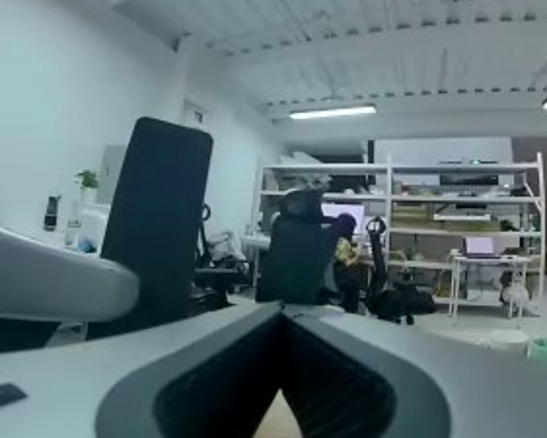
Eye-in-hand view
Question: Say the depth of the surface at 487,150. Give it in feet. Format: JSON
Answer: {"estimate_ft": 13.1}

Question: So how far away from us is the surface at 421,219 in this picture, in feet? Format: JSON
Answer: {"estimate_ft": 11.1}

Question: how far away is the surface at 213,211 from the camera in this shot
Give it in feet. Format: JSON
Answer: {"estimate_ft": 10.7}

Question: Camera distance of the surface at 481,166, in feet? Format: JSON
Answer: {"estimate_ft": 10.3}

